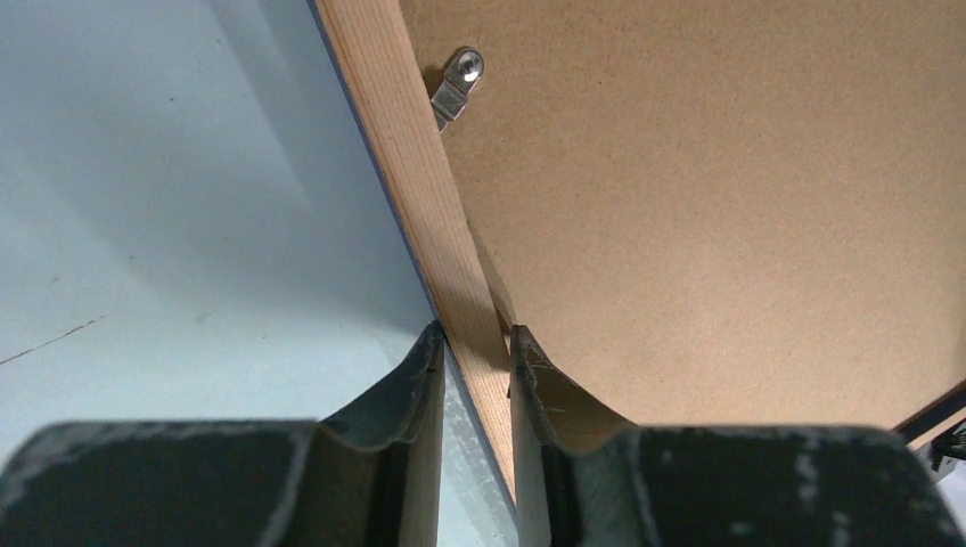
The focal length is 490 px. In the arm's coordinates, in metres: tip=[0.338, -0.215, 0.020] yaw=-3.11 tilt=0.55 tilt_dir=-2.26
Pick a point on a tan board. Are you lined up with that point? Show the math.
Tan board: at (705, 148)
Going straight down, the gripper lands at: (481, 336)
Offset right in the image ≈ 0.076 m
Offset up in the image ≈ 0.051 m
Image right, in the arm's axes = (cos(yaw), sin(yaw)) = (cos(-3.11), sin(-3.11)) = (-1.000, -0.032)
Image up, in the arm's axes = (-sin(yaw), cos(yaw)) = (0.032, -1.000)
Move = offset right × image right + offset up × image up = 0.076 × (-1.000, -0.032) + 0.051 × (0.032, -1.000) = (-0.074, -0.053) m
Target = tip + move = (0.338, -0.215) + (-0.074, -0.053) = (0.264, -0.268) m
Length of the move = √((-0.074)² + (-0.053)²) = 0.091 m
Lined up (within 0.02 m)? 0.091 ≥ 0.02, so no
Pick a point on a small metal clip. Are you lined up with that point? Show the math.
Small metal clip: at (464, 68)
Going straight down, the gripper lands at: (481, 336)
Offset right in the image ≈ -0.003 m
Offset up in the image ≈ 0.075 m
Image right, in the arm's axes = (cos(yaw), sin(yaw)) = (cos(-3.11), sin(-3.11)) = (-1.000, -0.032)
Image up, in the arm's axes = (-sin(yaw), cos(yaw)) = (0.032, -1.000)
Move = offset right × image right + offset up × image up = -0.003 × (-1.000, -0.032) + 0.075 × (0.032, -1.000) = (0.005, -0.075) m
Target = tip + move = (0.338, -0.215) + (0.005, -0.075) = (0.343, -0.290) m
Length of the move = √(0.005² + (-0.075)²) = 0.075 m
Lined up (within 0.02 m)? 0.075 ≥ 0.02, so no
